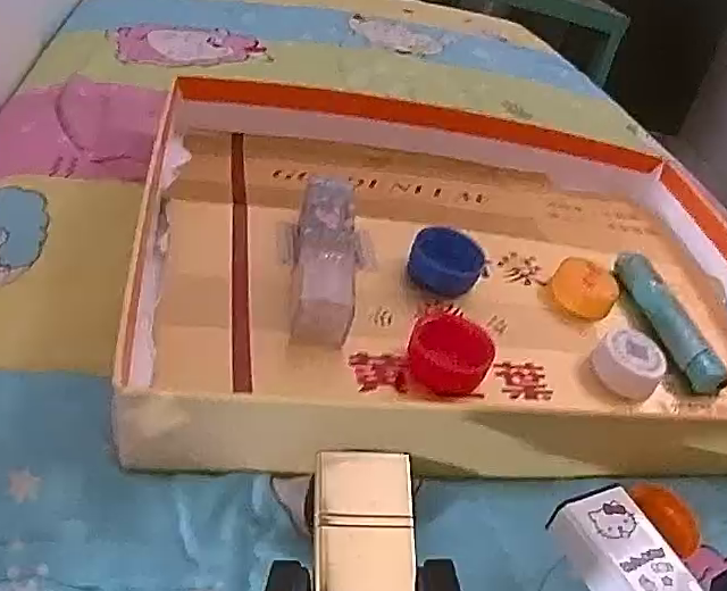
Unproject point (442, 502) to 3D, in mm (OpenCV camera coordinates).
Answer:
(24, 61, 201)

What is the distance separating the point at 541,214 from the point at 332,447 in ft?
0.72

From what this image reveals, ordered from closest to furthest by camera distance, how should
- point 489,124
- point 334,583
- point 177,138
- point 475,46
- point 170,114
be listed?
1. point 334,583
2. point 170,114
3. point 177,138
4. point 489,124
5. point 475,46

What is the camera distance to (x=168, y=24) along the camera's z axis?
0.53 m

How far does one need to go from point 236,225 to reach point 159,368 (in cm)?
8.4

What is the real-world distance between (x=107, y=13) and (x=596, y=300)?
47.7cm

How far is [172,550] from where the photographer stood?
0.17m

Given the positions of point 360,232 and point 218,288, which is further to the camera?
point 360,232

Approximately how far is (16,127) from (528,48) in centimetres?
54.8

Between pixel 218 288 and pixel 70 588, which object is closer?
pixel 70 588

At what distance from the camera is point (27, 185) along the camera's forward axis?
0.29 m

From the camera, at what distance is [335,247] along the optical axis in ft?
0.84

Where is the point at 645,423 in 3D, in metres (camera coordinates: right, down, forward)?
(0.090, 0.039, 0.207)

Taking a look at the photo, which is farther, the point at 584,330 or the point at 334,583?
the point at 584,330

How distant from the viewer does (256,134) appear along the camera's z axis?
1.201 feet

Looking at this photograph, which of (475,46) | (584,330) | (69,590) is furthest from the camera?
(475,46)

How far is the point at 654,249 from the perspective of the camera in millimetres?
368

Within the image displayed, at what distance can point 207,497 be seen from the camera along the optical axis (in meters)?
0.18

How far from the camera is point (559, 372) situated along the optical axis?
10.31 inches

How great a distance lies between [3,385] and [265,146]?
203 millimetres

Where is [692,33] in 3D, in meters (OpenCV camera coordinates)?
(1.076, -0.908, 2.033)

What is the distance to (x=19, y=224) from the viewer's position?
0.27m

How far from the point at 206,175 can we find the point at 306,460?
17.5cm
